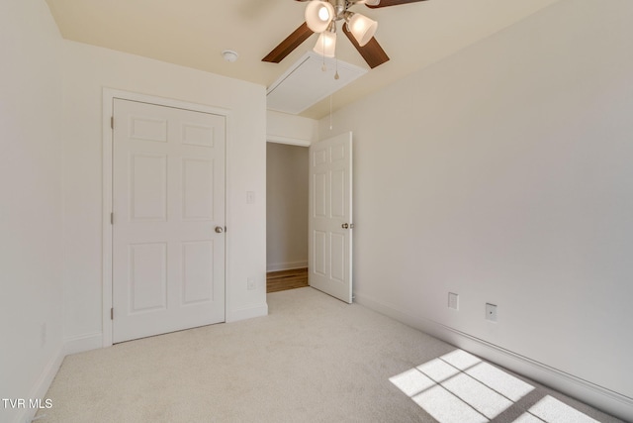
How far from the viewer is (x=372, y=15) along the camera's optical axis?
1.79 metres

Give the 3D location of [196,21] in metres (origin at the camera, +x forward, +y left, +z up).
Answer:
(1.91, 0.83, 1.31)

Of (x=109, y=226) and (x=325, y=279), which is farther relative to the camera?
(x=325, y=279)

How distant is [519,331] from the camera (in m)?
1.90

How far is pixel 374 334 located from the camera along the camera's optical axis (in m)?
2.49

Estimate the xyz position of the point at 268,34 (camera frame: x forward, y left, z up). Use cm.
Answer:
(204, 36, 131)

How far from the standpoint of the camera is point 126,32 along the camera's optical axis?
6.67 ft

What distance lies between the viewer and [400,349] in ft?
7.31

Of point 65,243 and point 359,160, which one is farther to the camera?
point 359,160

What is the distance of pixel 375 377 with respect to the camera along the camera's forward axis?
6.04ft

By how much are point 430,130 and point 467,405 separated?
2076mm

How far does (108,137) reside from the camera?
226cm

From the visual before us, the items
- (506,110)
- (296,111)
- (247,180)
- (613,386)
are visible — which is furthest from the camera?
(296,111)

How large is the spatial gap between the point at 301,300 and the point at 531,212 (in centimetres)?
248

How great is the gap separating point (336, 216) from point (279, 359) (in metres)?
1.83

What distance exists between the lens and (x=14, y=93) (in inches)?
52.6

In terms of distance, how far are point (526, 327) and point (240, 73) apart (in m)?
3.13

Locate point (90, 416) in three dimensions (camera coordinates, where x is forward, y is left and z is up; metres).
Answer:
(1.49, 1.22, -1.10)

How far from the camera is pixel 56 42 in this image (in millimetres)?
1992

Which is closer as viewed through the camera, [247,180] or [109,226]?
[109,226]

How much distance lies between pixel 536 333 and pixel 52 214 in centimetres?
335

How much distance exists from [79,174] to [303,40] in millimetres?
1994

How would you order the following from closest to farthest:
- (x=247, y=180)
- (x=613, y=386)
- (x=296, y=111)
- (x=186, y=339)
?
(x=613, y=386) < (x=186, y=339) < (x=247, y=180) < (x=296, y=111)
